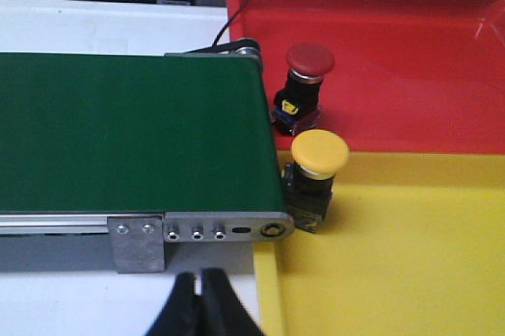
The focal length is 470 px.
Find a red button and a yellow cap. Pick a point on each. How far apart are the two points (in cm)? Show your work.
Red button: at (309, 59), depth ≈ 37.1 cm
Yellow cap: at (320, 151), depth ≈ 31.1 cm
Offset in the image plane ≈ 7.6 cm
Depth offset = 37.1 - 31.1 = 6.0 cm
Distance = √(offset in the image plane² + depth offset²) = √(7.6² + 6.0²) = 9.7 cm
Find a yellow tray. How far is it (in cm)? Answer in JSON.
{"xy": [386, 304], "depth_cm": 32.9}
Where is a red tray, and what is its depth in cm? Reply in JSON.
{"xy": [418, 83], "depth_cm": 48.3}
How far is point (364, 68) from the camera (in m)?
0.494
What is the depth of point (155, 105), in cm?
34.1
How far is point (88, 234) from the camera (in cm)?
29.8
